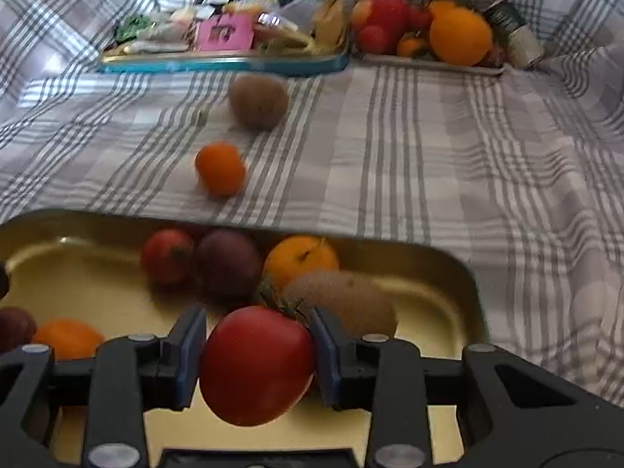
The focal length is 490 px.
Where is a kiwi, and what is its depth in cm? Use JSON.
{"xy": [365, 310], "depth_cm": 21.7}
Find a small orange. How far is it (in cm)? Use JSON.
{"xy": [220, 166], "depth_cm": 34.3}
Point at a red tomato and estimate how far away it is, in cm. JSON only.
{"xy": [256, 361], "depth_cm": 11.9}
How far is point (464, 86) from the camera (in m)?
0.50
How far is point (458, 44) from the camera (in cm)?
49.1
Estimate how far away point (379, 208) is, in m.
0.33
